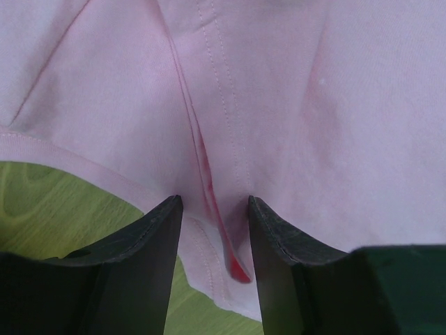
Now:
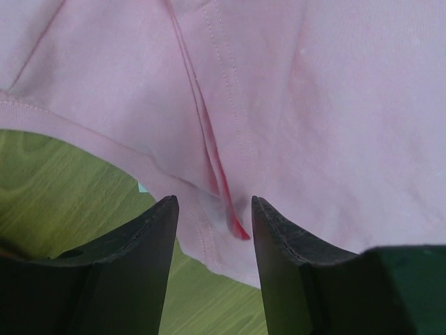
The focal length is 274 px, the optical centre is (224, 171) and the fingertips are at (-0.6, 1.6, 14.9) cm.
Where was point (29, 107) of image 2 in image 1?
[32, 139]
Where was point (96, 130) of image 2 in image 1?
[99, 162]
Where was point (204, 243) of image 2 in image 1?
[212, 278]
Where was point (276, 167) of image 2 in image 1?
[290, 203]
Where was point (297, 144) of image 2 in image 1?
[314, 180]
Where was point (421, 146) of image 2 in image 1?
out of view
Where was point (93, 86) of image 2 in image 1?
[96, 118]
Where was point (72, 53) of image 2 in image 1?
[74, 85]
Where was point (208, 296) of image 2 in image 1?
[215, 330]
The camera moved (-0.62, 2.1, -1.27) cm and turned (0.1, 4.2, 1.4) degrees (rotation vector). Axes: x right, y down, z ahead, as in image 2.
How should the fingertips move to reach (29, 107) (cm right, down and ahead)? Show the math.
In image 1: (32, 139)
Lens distortion: small
With the camera's turn undone = (32, 139) rotated by (-0.1, -4.2, -1.4) degrees = (0, 143)
Disparity in y = 143 - 107 = 36 px
Pixels from centre = 143 - 171 = -28 px
Depth = (focal length × move down - pixels from centre × move ahead) / disparity = (274 × 2.1 - (-28) × (-1.27)) / 36 = (575.4 - 35.56) / 36 = 539.84 / 36 = 15.0 cm
Right of the camera ≈ -10.9 cm
Down from the camera ≈ -3.5 cm
Offset = (right, down, depth) - fingertips = (-10.9, -3.5, 15.0) - (-0.6, 1.6, 14.9) = (-10.3, -5.1, 0.1) cm
Is that point where the fingertips would close? no
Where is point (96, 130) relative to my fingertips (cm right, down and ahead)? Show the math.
In image 1: (99, 162)
Lens distortion: small
With the camera's turn undone = (99, 162) rotated by (-0.1, -4.2, -1.4) degrees = (74, 166)
Disparity in y = 166 - 130 = 36 px
Pixels from centre = 166 - 171 = -5 px
Depth = (focal length × move down - pixels from centre × move ahead) / disparity = (274 × 2.1 - (-5) × (-1.27)) / 36 = (575.4 - 6.35) / 36 = 569.05 / 36 = 15.8 cm
Right of the camera = (x - centre x) × depth / focal length = (96 - 224) × 15.8 / 274 = -7.4 cm
Down from the camera = (y - centre y) × depth / focal length = (130 - 171) × 15.8 / 274 = -2.4 cm
Offset = (right, down, depth) - fingertips = (-7.4, -2.4, 15.8) - (-0.6, 1.6, 14.9) = (-6.8, -4.0, 0.9) cm
Is that point where the fingertips would close? no
